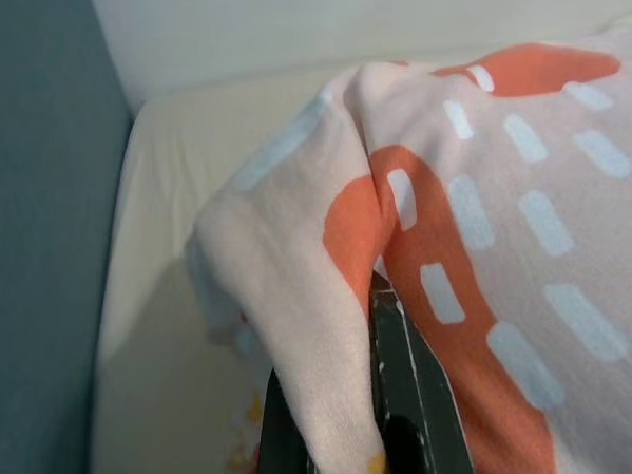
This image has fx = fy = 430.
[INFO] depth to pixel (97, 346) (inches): 18
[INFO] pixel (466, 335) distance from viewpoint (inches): 4
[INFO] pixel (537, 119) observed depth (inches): 5
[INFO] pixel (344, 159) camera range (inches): 4
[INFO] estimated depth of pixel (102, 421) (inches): 15
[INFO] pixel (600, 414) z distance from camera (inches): 3
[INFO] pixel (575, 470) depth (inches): 3
